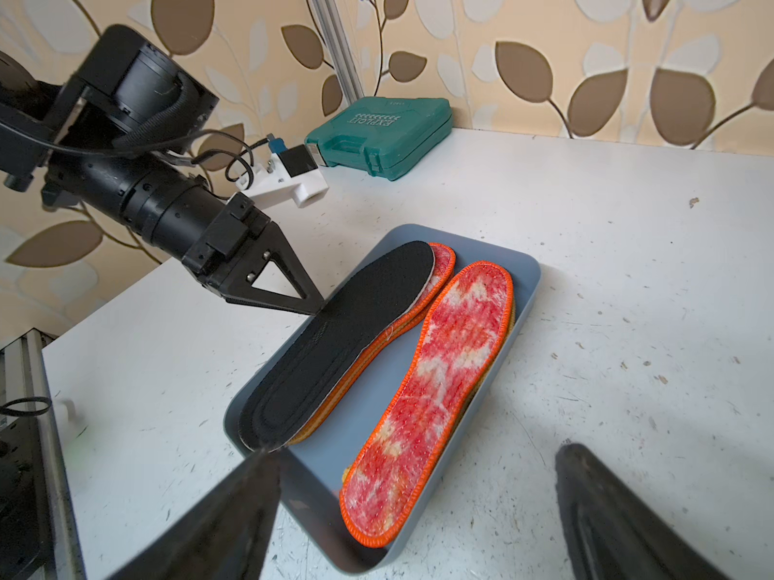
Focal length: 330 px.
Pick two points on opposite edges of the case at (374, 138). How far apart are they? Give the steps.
Actual size ≈ 27.1 cm
Edge pixels: (307, 136), (442, 140)
Apparent size = sqrt((442 - 307)^2 + (140 - 136)^2) = 135 px
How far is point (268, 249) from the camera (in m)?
0.28
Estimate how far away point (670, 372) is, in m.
0.25
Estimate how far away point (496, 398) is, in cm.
27.2
